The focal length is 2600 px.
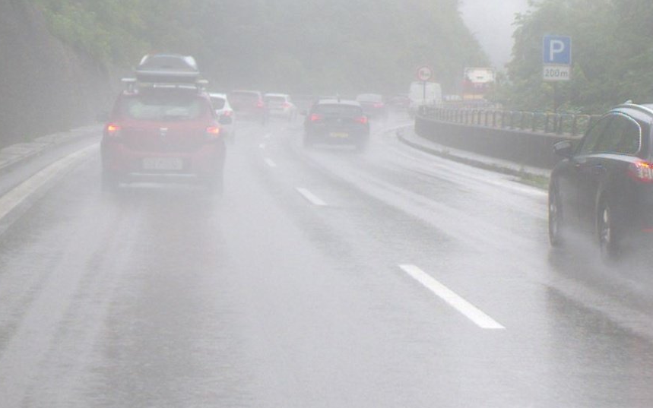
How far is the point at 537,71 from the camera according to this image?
54.5 meters

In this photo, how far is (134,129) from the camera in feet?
114

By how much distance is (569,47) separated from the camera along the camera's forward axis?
5432cm

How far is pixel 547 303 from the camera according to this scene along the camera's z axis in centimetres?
5446

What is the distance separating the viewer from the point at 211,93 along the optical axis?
3518 cm

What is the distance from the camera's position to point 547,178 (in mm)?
49719
